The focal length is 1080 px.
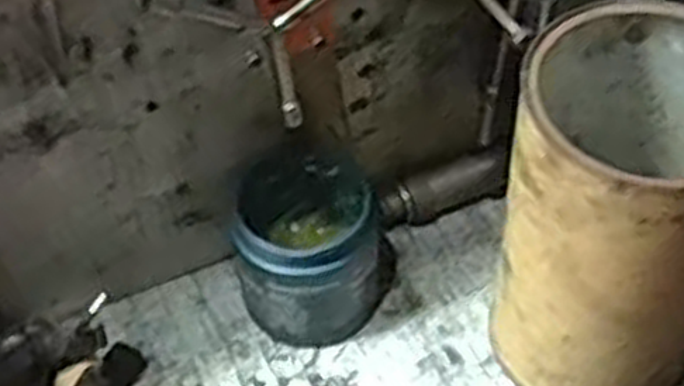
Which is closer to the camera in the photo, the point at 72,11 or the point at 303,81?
the point at 72,11

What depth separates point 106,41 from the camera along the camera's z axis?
0.575 metres

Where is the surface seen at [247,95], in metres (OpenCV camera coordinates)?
(-0.058, -0.060, 0.665)

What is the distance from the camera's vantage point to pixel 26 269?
690 millimetres

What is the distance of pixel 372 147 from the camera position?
2.418ft

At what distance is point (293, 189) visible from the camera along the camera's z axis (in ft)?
2.423

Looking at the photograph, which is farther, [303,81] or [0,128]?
[303,81]

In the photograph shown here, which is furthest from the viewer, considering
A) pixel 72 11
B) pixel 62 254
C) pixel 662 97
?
pixel 62 254

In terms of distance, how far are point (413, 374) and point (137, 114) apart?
0.801ft

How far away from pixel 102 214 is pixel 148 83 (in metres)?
0.104

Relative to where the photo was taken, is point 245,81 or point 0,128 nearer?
point 0,128

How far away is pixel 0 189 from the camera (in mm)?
628

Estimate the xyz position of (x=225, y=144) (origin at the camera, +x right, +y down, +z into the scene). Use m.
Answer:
(-0.073, -0.031, 0.684)

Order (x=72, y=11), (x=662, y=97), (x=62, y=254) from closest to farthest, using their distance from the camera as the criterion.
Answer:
(x=72, y=11)
(x=662, y=97)
(x=62, y=254)

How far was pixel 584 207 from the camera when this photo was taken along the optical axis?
525 millimetres

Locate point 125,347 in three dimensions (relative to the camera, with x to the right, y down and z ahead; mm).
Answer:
(-140, 100, 704)

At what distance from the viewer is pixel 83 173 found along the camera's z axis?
2.094 ft

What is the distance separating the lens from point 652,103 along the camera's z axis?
62.3 centimetres

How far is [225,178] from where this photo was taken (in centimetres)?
70.7

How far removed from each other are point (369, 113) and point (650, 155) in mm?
181

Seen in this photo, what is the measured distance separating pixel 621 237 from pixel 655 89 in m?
0.127

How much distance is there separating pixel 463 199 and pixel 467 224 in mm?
19

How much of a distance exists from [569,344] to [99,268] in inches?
12.02
